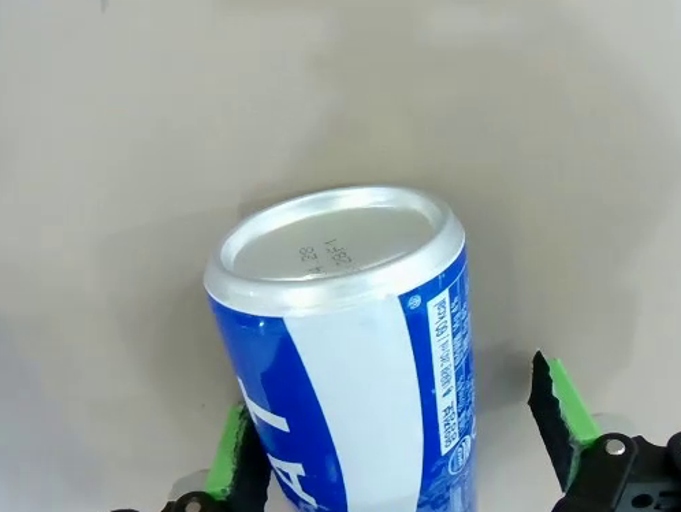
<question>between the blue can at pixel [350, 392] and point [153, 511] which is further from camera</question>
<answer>Point [153, 511]</answer>
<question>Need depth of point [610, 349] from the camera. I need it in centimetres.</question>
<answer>14.1 centimetres</answer>
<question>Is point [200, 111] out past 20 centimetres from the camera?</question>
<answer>No</answer>
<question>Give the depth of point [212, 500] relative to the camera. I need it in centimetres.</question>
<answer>9.9 centimetres</answer>
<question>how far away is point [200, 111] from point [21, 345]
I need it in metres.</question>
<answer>0.099 metres</answer>
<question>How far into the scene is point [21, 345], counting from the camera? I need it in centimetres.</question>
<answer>13.7 centimetres</answer>
